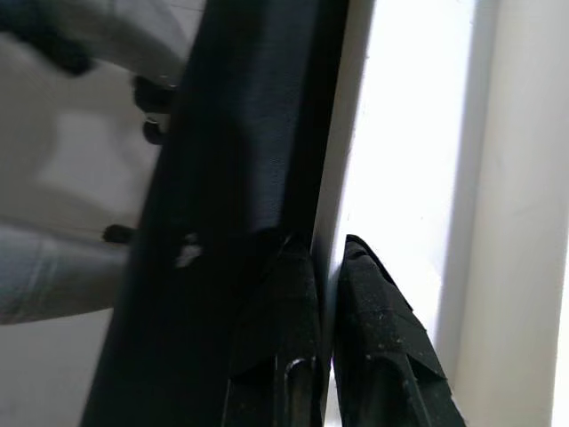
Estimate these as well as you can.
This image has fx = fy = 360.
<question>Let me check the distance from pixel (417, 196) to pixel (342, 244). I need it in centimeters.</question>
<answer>About 7.6 cm.</answer>
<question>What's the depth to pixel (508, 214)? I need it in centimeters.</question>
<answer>Close to 14.0 cm.</answer>
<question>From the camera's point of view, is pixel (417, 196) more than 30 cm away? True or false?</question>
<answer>false</answer>
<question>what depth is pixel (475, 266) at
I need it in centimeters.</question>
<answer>About 14.6 cm from the camera.</answer>
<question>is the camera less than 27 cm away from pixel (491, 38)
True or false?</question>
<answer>true</answer>
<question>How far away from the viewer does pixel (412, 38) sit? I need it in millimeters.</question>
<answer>Approximately 146 mm.</answer>
